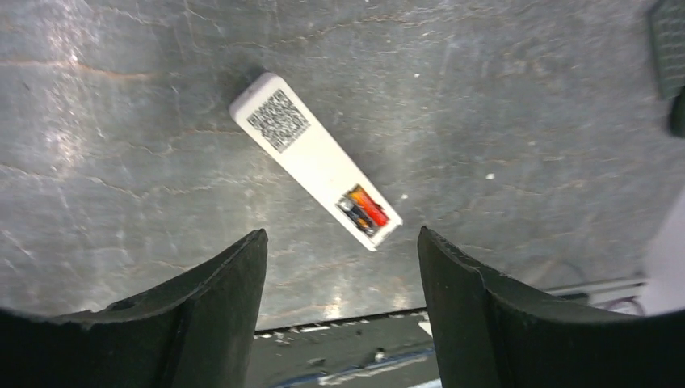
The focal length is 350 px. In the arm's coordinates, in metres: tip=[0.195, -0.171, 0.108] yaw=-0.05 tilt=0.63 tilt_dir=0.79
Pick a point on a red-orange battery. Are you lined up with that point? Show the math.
Red-orange battery: at (358, 194)
Where the gripper would land if it went straight down: (278, 168)
Error right in the picture: about 0.050 m
Error up in the picture: about -0.022 m
Picture right, in the arm's axes = (cos(yaw), sin(yaw)) = (cos(-0.05), sin(-0.05)) = (0.999, -0.050)
Picture up, in the arm's axes = (-sin(yaw), cos(yaw)) = (0.050, 0.999)
Move = error right * picture right + error up * picture up = 0.050 * (0.999, -0.050) + (-0.022) * (0.050, 0.999) = (0.049, -0.024) m
Goal = tip + move = (0.195, -0.171) + (0.049, -0.024) = (0.244, -0.195) m
Distance to move = sqrt(0.049^2 + (-0.024)^2) = 0.055 m
Lined up (within 0.02 m)? 0.055 >= 0.02, so no
